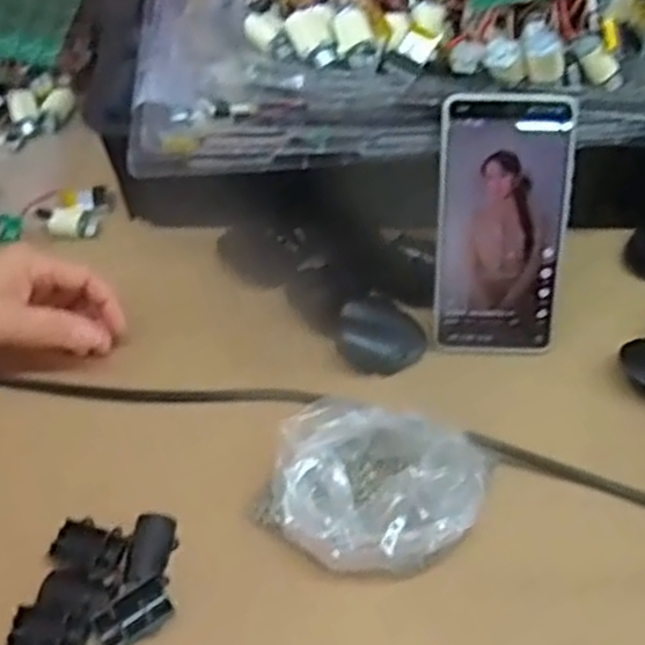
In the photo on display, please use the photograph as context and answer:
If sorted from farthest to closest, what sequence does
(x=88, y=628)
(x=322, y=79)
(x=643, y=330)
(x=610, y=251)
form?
(x=610, y=251) → (x=643, y=330) → (x=322, y=79) → (x=88, y=628)

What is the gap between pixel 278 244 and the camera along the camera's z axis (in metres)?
0.594

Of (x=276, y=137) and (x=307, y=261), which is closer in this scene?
(x=276, y=137)

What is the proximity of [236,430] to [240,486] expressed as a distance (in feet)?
0.134

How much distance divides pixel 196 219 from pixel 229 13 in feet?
0.495

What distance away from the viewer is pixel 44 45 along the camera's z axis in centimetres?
67.3

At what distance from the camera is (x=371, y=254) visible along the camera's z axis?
1.923ft

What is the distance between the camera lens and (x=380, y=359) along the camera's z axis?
0.520 m

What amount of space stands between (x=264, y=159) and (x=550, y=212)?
178 mm

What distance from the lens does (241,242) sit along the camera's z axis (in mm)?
602

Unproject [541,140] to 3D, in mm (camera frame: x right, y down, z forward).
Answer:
(130, -108, 475)

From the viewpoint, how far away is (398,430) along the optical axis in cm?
47.4

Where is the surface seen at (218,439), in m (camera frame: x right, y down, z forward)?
(-0.063, 0.072, 0.513)

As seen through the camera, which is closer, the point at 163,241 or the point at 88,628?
the point at 88,628

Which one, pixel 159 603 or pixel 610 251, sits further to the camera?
pixel 610 251

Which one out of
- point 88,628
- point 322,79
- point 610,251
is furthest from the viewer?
point 610,251

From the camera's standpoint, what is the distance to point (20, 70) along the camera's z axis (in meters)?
0.673

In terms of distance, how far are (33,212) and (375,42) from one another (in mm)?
293

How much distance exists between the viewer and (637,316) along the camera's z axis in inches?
21.72

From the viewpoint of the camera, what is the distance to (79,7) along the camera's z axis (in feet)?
2.316

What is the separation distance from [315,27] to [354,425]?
0.766 ft

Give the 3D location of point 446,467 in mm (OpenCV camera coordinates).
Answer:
(67, 77, 438)

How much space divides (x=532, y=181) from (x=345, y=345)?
0.502 feet
